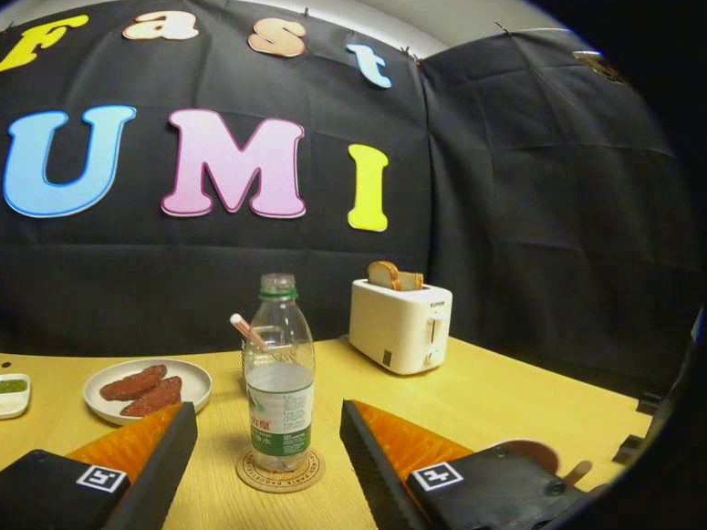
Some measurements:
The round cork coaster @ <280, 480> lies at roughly 201 millimeters from the camera.
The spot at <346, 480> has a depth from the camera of 214 millimeters.
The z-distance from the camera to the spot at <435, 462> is 82 millimeters.
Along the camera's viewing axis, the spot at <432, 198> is 1077 millimeters out.
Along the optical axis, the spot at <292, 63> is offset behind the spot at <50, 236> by 339 millimeters.
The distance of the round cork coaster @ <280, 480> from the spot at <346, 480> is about 63 millimeters.
